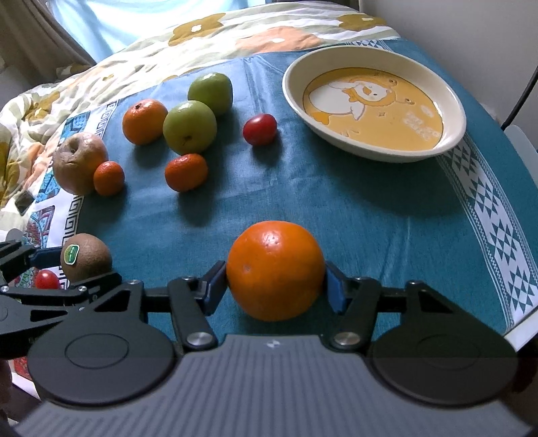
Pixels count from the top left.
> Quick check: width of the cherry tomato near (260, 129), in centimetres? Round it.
3
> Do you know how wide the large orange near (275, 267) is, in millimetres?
50
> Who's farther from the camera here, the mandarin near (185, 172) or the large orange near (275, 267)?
mandarin
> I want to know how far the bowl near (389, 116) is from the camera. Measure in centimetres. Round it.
23
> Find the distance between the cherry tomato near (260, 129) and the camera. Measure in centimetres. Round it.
22
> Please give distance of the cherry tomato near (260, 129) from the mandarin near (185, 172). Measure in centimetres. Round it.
8
